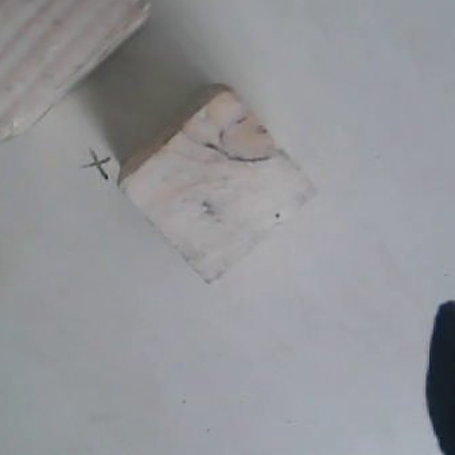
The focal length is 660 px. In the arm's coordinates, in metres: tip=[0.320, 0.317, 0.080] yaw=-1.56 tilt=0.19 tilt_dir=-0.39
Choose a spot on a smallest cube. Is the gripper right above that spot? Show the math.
Smallest cube: pixel (217, 178)
Going straight down, the gripper lands at: (183, 243)
Gap right in the picture ≈ 0.008 m
Gap up in the picture ≈ 0.017 m
Picture right, in the arm's axes = (cos(yaw), sin(yaw)) = (cos(-1.56), sin(-1.56)) = (0.011, -1.000)
Picture up, in the arm's axes = (-sin(yaw), cos(yaw)) = (1.000, 0.011)
Move = gap right × picture right + gap up × picture up = 0.008 × (0.011, -1.000) + 0.017 × (1.000, 0.011) = (0.017, -0.008) m
Goal = tip + move = (0.320, 0.317) + (0.017, -0.008) = (0.337, 0.309) m
Length of the move = √(0.017² + (-0.008)²) = 0.019 m
Lined up (within 0.02 m)? 0.019 < 0.02, so yes
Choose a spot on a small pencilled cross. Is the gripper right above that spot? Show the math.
Small pencilled cross: pixel (96, 163)
Going straight down, the gripper lands at: (183, 243)
Gap right in the picture ≈ -0.026 m
Gap up in the picture ≈ 0.014 m
Picture right, in the arm's axes = (cos(yaw), sin(yaw)) = (cos(-1.56), sin(-1.56)) = (0.011, -1.000)
Picture up, in the arm's axes = (-sin(yaw), cos(yaw)) = (1.000, 0.011)
Move = gap right × picture right + gap up × picture up = -0.026 × (0.011, -1.000) + 0.014 × (1.000, 0.011) = (0.014, 0.026) m
Goal = tip + move = (0.320, 0.317) + (0.014, 0.026) = (0.334, 0.343) m
Length of the move = √(0.014² + 0.026²) = 0.030 m
Lined up (within 0.02 m)? 0.030 ≥ 0.02, so no
